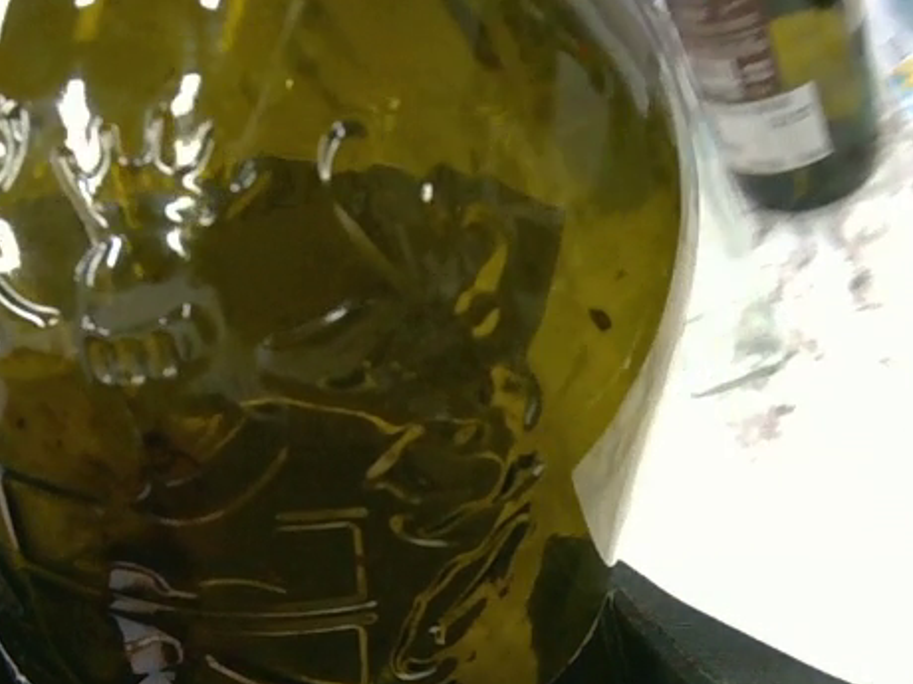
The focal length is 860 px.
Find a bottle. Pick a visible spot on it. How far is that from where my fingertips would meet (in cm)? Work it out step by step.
Where the fingertips would meet: at (315, 551), depth ≈ 14.9 cm
Bottle: at (767, 10), depth ≈ 36.3 cm
Ahead = object depth − fingertip depth = 36.3 − 14.9 = 21.4 cm
Right of the fingertips ≈ 18.2 cm
Down from the fingertips ≈ -20.3 cm
Distance = √(ahead² + right² + down²) = √(21.4² + 18.2² + (-20.3)²) = 34.7 cm
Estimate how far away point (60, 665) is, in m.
0.079
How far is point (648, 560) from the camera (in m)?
0.400
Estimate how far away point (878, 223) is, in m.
0.422
